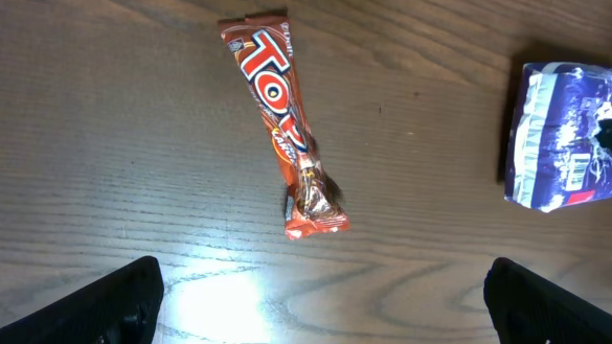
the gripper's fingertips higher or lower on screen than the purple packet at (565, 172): Lower
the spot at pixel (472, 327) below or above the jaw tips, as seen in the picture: Below
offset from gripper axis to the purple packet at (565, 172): Right 22.0cm / down 7.5cm
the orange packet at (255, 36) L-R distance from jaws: Left 4.6cm
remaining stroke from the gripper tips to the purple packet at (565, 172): 19.9cm
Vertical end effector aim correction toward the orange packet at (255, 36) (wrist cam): Up
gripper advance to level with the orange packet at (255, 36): 17.6cm
